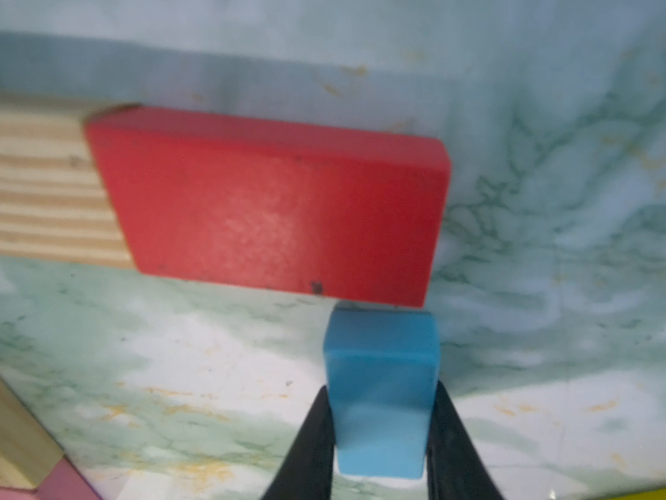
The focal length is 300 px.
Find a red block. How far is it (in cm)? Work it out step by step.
Pixel: (258, 203)
Endpoints: (106, 187), (440, 224)
Size in the image = √((440 − 106)² + (224 − 187)²) = 336 px
Actual size ≈ 6.1 cm
Depth = focal length × actual size ÷ size in the image = 300 × 6.1 ÷ 336 = 5.4 cm
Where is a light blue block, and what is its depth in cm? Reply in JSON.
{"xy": [382, 347], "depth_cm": 7.2}
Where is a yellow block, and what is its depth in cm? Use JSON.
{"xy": [15, 458], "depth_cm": 12.1}
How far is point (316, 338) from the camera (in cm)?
9.0
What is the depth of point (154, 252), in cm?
6.1
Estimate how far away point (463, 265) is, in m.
0.07
